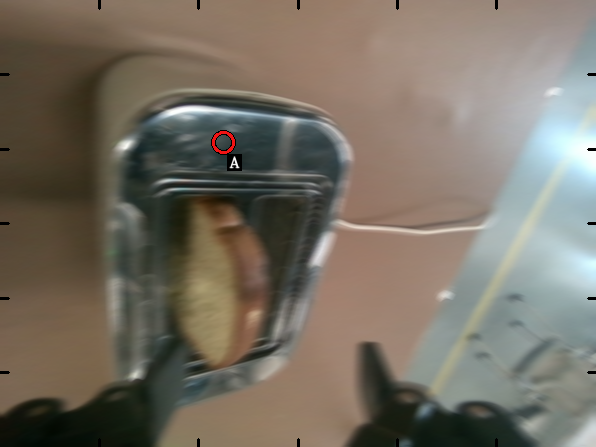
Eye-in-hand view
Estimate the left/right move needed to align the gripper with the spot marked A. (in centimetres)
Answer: 3.1 to the left
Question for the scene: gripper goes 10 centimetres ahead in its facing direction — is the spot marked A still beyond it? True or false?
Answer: False.
